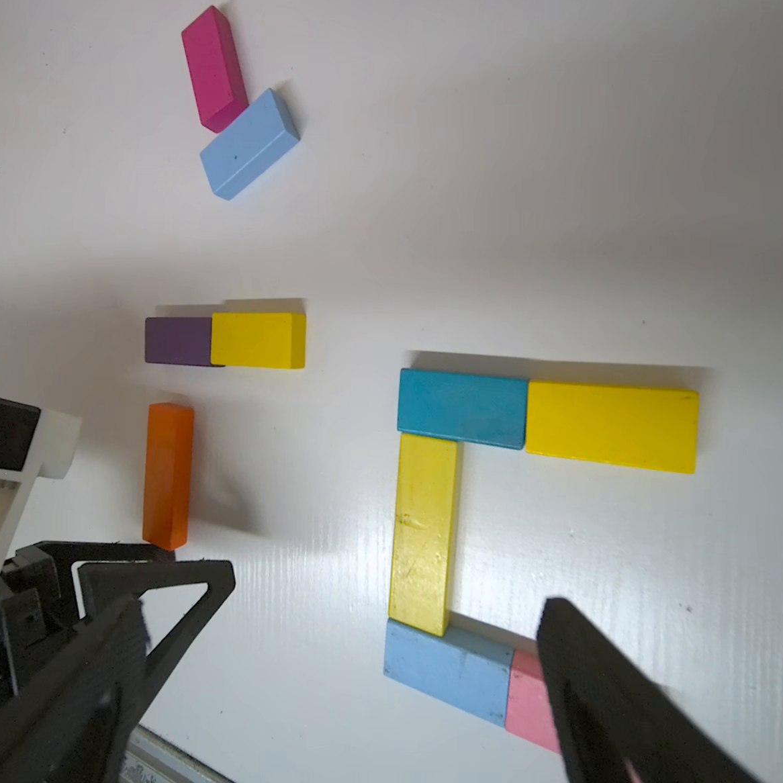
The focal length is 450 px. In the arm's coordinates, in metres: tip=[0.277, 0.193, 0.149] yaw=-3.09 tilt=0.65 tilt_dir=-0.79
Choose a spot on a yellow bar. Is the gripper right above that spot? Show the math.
Yellow bar: at (256, 339)
Spot straight below the gripper: (467, 488)
Gap right in the picture ~ -0.117 m
Gap up in the picture ~ 0.071 m
Picture right, in the arm's axes = (cos(yaw), sin(yaw)) = (cos(-3.09), sin(-3.09)) = (-0.999, -0.052)
Picture up, in the arm's axes = (-sin(yaw), cos(yaw)) = (0.052, -0.999)
Move = gap right * picture right + gap up * picture up = -0.117 * (-0.999, -0.052) + 0.071 * (0.052, -0.999) = (0.121, -0.065) m
Goal = tip + move = (0.277, 0.193) + (0.121, -0.065) = (0.398, 0.128) m
Length of the move = sqrt(0.121**2 + (-0.065)**2) = 0.137 m
Lined up (within 0.02 m)? 0.137 >= 0.02, so no
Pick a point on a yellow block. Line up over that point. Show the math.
Yellow block: at (591, 423)
Spot straight below the gripper: (467, 488)
Gap right in the picture ~ 0.053 m
Gap up in the picture ~ 0.034 m
Picture right, in the arm's axes = (cos(yaw), sin(yaw)) = (cos(-3.09), sin(-3.09)) = (-0.999, -0.052)
Picture up, in the arm's axes = (-sin(yaw), cos(yaw)) = (0.052, -0.999)
Move = gap right * picture right + gap up * picture up = 0.053 * (-0.999, -0.052) + 0.034 * (0.052, -0.999) = (-0.051, -0.037) m
Goal = tip + move = (0.277, 0.193) + (-0.051, -0.037) = (0.226, 0.156) m
Length of the move = sqrt((-0.051)**2 + (-0.037)**2) = 0.063 m
Lined up before moving (within 0.02 m)? 0.063 >= 0.02, so no
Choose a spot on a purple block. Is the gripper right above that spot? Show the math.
Purple block: at (179, 339)
Spot straight below the gripper: (467, 488)
Gap right in the picture ~ -0.180 m
Gap up in the picture ~ 0.072 m
Picture right, in the arm's axes = (cos(yaw), sin(yaw)) = (cos(-3.09), sin(-3.09)) = (-0.999, -0.052)
Picture up, in the arm's axes = (-sin(yaw), cos(yaw)) = (0.052, -0.999)
Move = gap right * picture right + gap up * picture up = -0.180 * (-0.999, -0.052) + 0.072 * (0.052, -0.999) = (0.184, -0.063) m
Goal = tip + move = (0.277, 0.193) + (0.184, -0.063) = (0.461, 0.130) m
Length of the move = sqrt(0.184**2 + (-0.063)**2) = 0.194 m
Lined up (within 0.02 m)? 0.194 >= 0.02, so no
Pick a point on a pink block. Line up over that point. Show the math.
Pink block: at (206, 37)
Spot straight below the gripper: (467, 488)
Gap right in the picture ~ -0.156 m
Gap up in the picture ~ 0.244 m
Picture right, in the arm's axes = (cos(yaw), sin(yaw)) = (cos(-3.09), sin(-3.09)) = (-0.999, -0.052)
Picture up, in the arm's axes = (-sin(yaw), cos(yaw)) = (0.052, -0.999)
Move = gap right * picture right + gap up * picture up = -0.156 * (-0.999, -0.052) + 0.244 * (0.052, -0.999) = (0.169, -0.236) m
Goal = tip + move = (0.277, 0.193) + (0.169, -0.236) = (0.446, -0.043) m
Length of the move = sqrt(0.169**2 + (-0.236)**2) = 0.290 m
Lined up before moving (within 0.02 m)? 0.290 >= 0.02, so no
